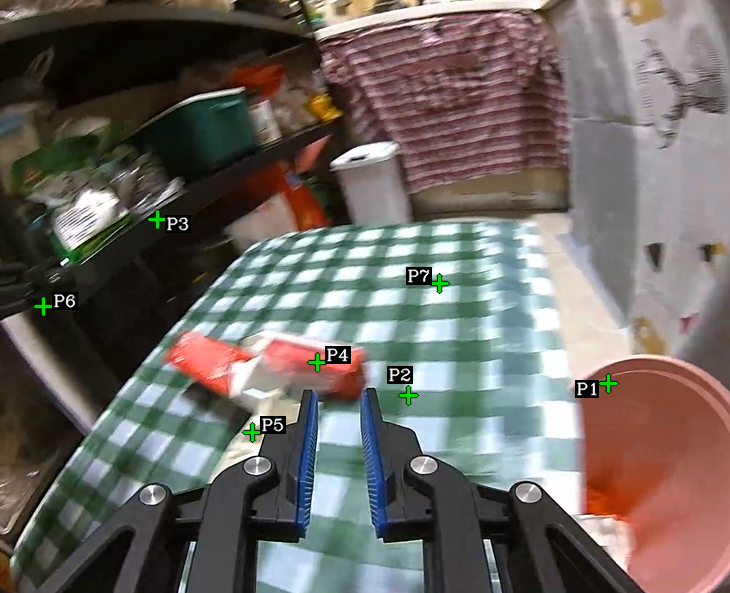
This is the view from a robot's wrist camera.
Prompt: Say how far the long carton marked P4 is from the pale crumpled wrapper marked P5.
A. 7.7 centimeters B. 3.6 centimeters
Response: A.

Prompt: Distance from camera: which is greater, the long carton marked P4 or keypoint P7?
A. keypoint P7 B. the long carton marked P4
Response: A.

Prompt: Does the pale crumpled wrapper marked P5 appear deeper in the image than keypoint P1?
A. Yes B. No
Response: B.

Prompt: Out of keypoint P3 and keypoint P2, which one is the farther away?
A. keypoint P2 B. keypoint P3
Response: B.

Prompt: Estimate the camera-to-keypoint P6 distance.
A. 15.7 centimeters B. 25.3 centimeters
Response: B.

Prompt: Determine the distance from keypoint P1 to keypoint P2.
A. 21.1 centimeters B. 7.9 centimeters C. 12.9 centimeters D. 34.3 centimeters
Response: A.

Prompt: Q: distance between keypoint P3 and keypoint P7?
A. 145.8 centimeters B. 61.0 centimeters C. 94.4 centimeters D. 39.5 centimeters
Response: D.

